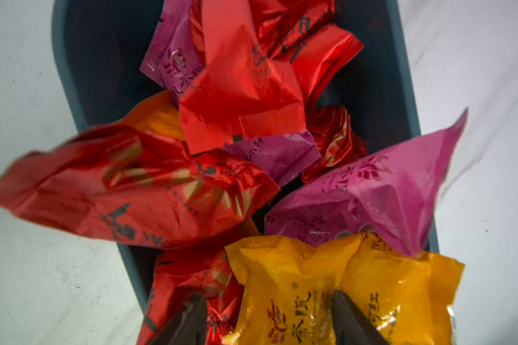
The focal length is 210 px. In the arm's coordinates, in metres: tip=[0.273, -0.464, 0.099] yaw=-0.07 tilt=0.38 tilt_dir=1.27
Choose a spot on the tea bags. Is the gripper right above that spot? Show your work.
Tea bags: pixel (238, 105)
Where the gripper would land: (250, 240)
Offset right in the picture ≈ -0.009 m
Offset up in the picture ≈ 0.080 m
Picture right, in the arm's axes = (cos(yaw), sin(yaw)) = (cos(-0.07), sin(-0.07)) = (0.998, -0.070)
Picture up, in the arm's axes = (-sin(yaw), cos(yaw)) = (0.070, 0.998)
Move = offset right · picture right + offset up · picture up = -0.009 · (0.998, -0.070) + 0.080 · (0.070, 0.998) = (-0.003, 0.080) m
Goal = tip + move = (0.273, -0.464) + (-0.003, 0.080) = (0.270, -0.384) m
Length of the move = √((-0.003)² + 0.080²) = 0.080 m
Lined up (within 0.02 m)? 0.080 ≥ 0.02, so no
